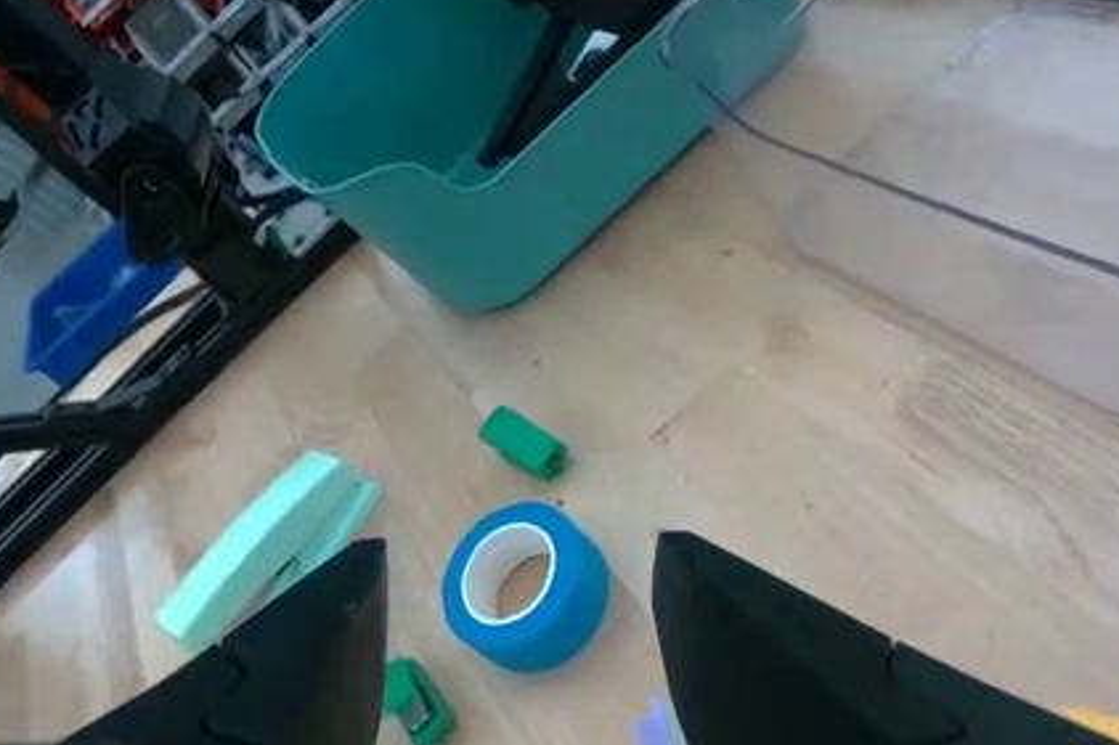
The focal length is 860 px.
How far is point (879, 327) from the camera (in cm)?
32.6
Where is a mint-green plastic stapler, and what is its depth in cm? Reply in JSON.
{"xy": [287, 534], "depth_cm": 41.1}
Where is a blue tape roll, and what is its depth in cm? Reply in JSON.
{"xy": [529, 640], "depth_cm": 31.4}
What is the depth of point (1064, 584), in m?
0.245
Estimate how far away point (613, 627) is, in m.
0.323
